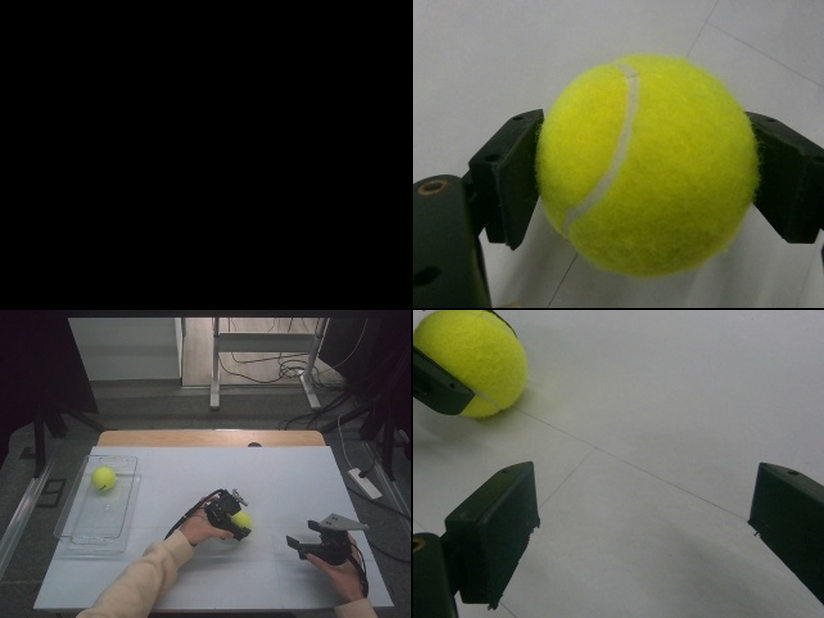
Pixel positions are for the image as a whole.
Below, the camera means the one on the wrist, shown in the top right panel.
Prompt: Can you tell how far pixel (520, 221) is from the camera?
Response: 8.3 cm from the camera.

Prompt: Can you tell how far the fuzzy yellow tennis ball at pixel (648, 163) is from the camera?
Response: 6.0 cm from the camera.

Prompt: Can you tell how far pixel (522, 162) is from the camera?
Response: 8.3 cm from the camera.

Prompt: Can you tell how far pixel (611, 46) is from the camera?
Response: 13.6 cm from the camera.

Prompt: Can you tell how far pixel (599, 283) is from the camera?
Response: 11.0 cm from the camera.

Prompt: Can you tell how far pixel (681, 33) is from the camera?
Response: 14.2 cm from the camera.

